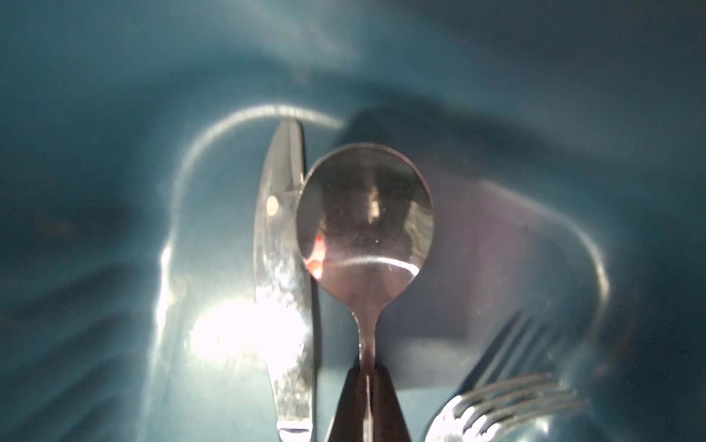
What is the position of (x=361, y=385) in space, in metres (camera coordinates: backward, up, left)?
(-0.085, -0.046, -0.003)

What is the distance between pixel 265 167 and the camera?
0.250 ft

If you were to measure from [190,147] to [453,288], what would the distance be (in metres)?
0.081

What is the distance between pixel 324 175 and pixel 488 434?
0.321 feet

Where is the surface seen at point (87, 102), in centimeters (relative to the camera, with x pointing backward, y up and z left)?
(-6.7, 2.5, 5.9)

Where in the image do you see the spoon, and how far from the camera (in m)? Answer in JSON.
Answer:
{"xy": [365, 213], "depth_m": 0.075}

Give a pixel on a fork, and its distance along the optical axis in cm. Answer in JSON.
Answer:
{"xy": [486, 415], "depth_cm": 9.3}

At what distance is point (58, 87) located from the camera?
0.065 metres

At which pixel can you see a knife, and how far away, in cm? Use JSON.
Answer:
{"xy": [281, 284], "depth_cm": 8.5}

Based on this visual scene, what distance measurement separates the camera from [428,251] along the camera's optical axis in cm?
8.0

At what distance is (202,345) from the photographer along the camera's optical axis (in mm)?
96

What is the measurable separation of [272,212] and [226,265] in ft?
0.075

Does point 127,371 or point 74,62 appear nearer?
point 74,62

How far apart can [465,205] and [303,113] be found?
49mm

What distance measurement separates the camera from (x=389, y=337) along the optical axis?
0.088 m

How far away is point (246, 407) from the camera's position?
0.339 feet

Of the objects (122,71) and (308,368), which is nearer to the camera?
(122,71)

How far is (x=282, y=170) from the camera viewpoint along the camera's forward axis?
7.5cm

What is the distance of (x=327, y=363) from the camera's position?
9.3 centimetres
